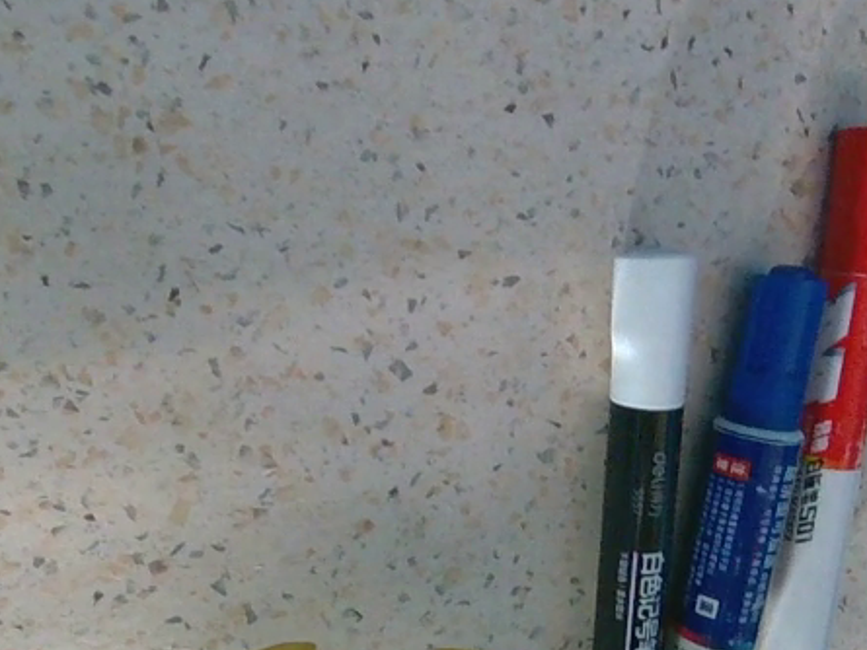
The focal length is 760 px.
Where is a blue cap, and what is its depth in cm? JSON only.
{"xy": [788, 294], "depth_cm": 15.7}
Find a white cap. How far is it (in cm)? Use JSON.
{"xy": [655, 283], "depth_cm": 14.4}
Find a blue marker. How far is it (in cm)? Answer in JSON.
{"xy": [758, 438], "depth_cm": 16.1}
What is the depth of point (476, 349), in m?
0.151
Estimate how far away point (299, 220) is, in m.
0.133
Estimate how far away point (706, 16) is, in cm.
14.9
